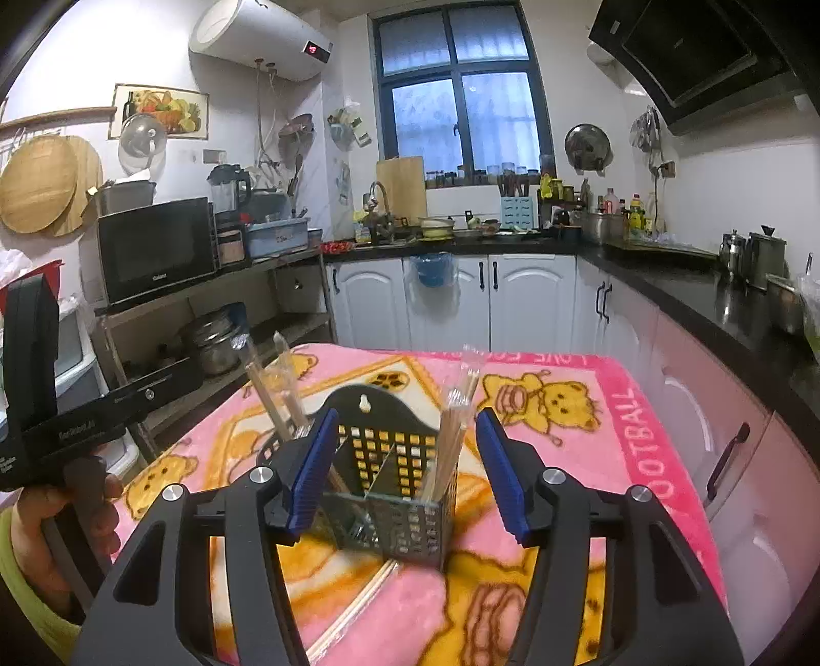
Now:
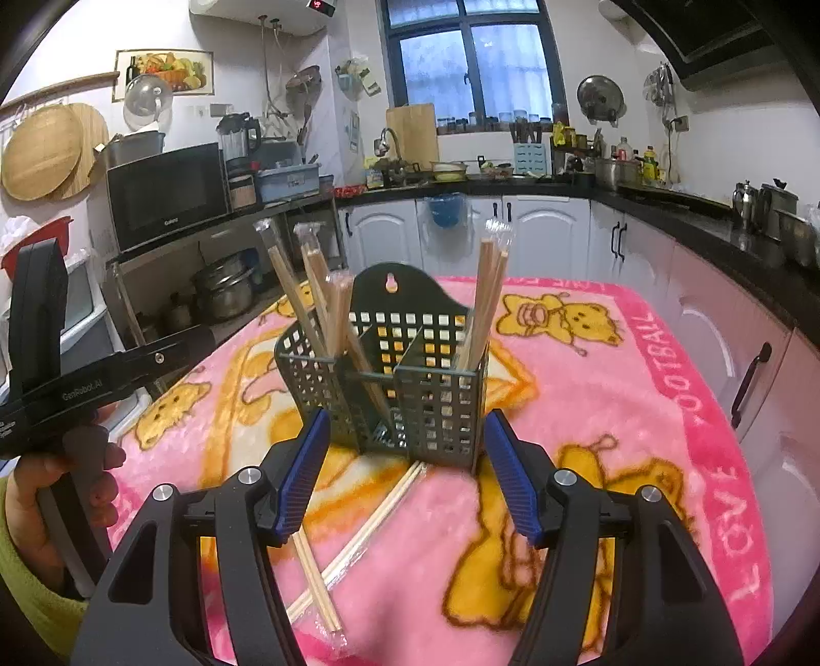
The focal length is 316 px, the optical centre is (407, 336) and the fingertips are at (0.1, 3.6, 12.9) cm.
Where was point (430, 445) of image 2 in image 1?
[401, 549]
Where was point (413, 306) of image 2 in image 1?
[386, 425]
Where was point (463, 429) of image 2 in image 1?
[430, 539]
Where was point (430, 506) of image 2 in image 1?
[402, 600]
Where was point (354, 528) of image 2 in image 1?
[334, 615]
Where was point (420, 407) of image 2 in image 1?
[390, 522]
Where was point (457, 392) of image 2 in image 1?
[423, 516]
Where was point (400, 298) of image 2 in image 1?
[373, 417]
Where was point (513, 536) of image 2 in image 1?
[475, 627]
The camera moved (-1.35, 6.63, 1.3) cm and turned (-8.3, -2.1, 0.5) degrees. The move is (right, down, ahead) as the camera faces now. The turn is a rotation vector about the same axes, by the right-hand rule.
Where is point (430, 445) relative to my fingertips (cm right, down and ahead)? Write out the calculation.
Same point in image 1: (401, 549)
Lens distortion: too large to triangulate
Estimated depth ≈ 25.2 cm
Right of the camera ≈ 2.0 cm
Down from the camera ≈ 9.1 cm
From the fingertips = (right, down, depth) - fingertips = (2.0, 9.1, 25.2) - (0.1, 3.6, 12.9) = (1.9, 5.5, 12.3) cm
Between the fingers? no
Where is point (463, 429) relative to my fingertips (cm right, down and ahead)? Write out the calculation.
Same point in image 1: (430, 539)
Lens distortion: too large to triangulate
Estimated depth ≈ 23.3 cm
Right of the camera ≈ 4.3 cm
Down from the camera ≈ 7.1 cm
From the fingertips = (right, down, depth) - fingertips = (4.3, 7.1, 23.3) - (0.1, 3.6, 12.9) = (4.2, 3.5, 10.4) cm
Between the fingers? no
